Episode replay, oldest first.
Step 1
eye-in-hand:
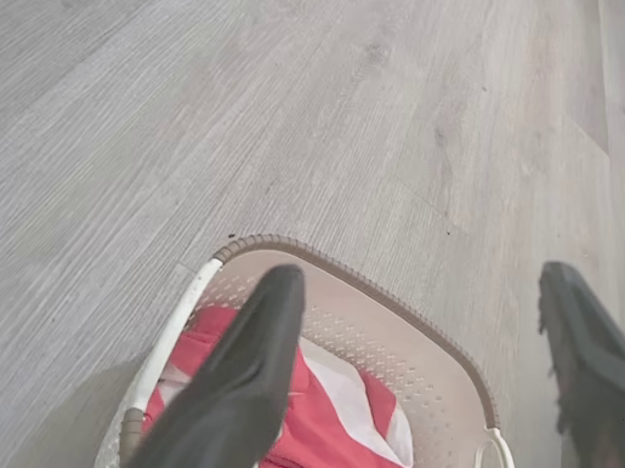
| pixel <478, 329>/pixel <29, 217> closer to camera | Pixel <29, 217>. |
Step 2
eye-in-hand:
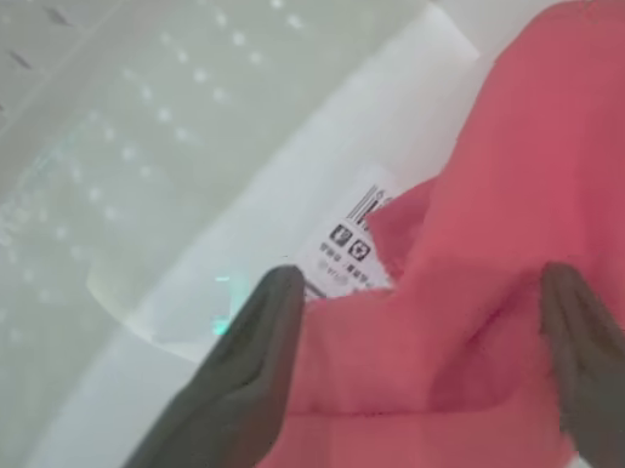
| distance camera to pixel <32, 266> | 16.0 cm. |
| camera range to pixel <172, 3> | 13.5 cm. |
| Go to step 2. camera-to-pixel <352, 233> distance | 16.5 cm. |
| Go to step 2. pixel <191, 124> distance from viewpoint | 15.7 cm. |
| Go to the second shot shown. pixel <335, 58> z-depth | 15.8 cm. |
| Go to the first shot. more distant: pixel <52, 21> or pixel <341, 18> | Pixel <341, 18>. |
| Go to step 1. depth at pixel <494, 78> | 120.9 cm. |
